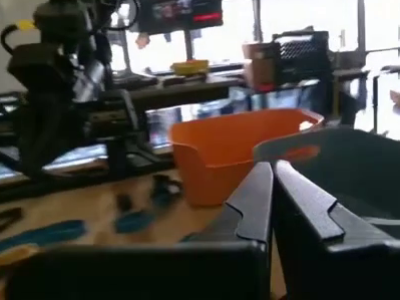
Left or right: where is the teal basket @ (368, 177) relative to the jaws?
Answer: right
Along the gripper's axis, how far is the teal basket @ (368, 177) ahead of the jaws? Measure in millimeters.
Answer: 336 millimeters
